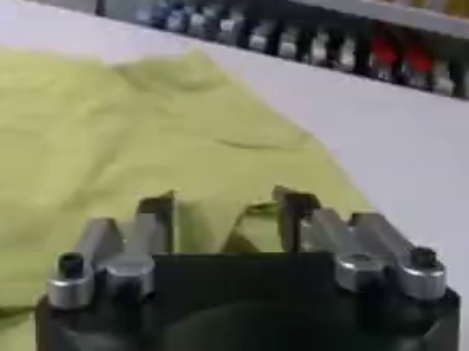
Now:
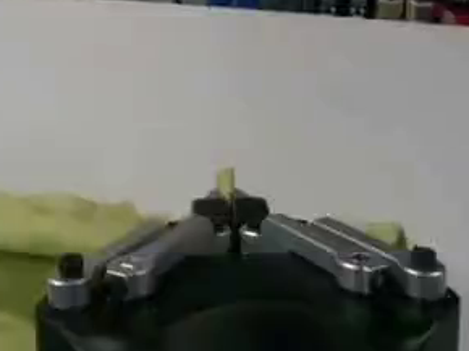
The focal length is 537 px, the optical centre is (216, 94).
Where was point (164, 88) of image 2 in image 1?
[17, 87]
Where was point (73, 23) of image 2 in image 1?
out of view
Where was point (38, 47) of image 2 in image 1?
out of view
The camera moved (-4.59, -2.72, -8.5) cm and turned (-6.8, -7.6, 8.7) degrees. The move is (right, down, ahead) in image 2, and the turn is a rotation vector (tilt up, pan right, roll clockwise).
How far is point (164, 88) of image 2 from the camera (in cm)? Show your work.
Same point in image 1: (17, 87)
Lens distortion: small
Corrected for the turn = (17, 87) rotated by (6.8, 7.6, -8.7) degrees = (90, 49)
Parallax in x = 90 − 164 = -74 px
Pixels from centre = 90 − 216 = -126 px
Depth = (focal length × move right − pixels from centre × move ahead) ÷ parallax = (537 × (-4.59) − (-126) × (-8.5)) ÷ (-74) = (-2464.83 − 1071) ÷ (-74) = -3535.83 ÷ (-74) = 47.8 cm
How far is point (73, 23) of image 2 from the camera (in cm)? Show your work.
Same point in image 1: out of view, so can't triangulate
Depth ≈ 61.7 cm
